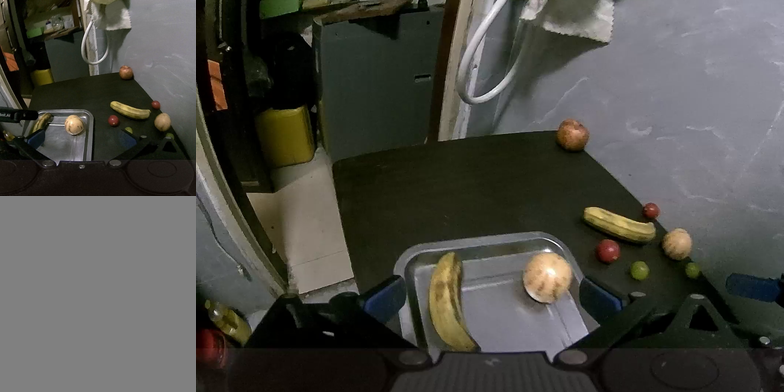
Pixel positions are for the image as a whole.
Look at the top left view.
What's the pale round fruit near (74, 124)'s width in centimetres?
5.3 centimeters
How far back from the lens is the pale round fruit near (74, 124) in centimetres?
28.8 centimeters
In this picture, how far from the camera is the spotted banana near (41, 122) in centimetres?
32.6 centimeters
